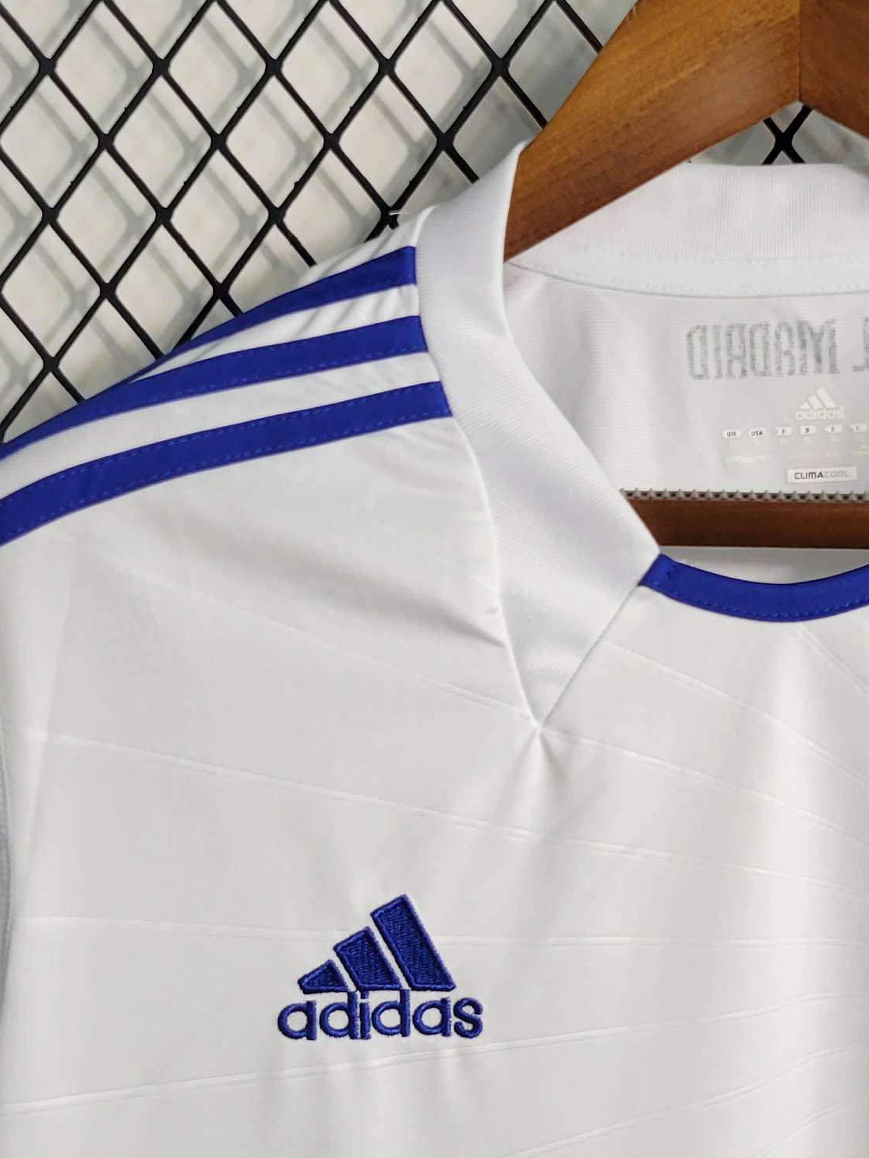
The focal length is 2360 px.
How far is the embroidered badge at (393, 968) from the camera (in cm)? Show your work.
Opposite edges: (278, 1011), (484, 1010)
True span ~ 5.6 cm
Span in the image = sqrt((484 - 278)**2 + (1011 - 1010)**2) = 206 px
Distance = focal length * true span / span in the image = 2360 * 5.6 / 206 = 64.2 cm
